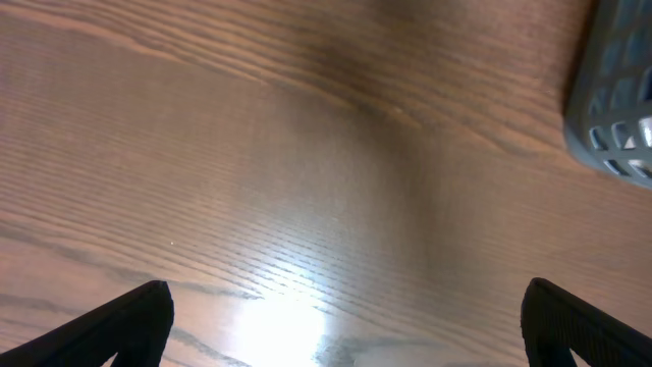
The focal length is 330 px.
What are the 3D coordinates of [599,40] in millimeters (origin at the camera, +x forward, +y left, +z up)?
(263, -218, 115)

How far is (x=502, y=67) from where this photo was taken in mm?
290

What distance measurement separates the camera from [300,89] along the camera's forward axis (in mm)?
291

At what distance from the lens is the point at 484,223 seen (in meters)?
0.294

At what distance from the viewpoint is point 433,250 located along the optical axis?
0.966 ft

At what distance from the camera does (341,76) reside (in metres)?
0.290

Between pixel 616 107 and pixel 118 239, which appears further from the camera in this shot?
pixel 118 239

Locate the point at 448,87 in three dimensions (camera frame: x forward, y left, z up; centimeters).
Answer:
(29.0, -10.6, 8.5)

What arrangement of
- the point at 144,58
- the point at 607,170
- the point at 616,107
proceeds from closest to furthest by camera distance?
1. the point at 616,107
2. the point at 607,170
3. the point at 144,58

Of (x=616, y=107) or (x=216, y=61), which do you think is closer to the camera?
(x=616, y=107)

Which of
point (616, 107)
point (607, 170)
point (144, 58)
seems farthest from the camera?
point (144, 58)

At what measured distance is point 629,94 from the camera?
212 millimetres

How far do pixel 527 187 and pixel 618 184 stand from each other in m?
0.082

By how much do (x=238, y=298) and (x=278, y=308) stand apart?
1.45 inches

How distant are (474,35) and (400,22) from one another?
66mm

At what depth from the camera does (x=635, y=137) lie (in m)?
0.206

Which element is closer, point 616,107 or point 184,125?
point 616,107

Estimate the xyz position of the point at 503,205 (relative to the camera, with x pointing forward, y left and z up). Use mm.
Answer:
(293, -156, -19)

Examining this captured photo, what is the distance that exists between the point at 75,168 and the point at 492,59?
0.383 meters

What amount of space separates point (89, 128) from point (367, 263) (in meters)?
0.275

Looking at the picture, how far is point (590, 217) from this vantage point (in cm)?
29.3

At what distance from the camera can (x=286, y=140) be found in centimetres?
29.2

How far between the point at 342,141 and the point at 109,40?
22.5 centimetres
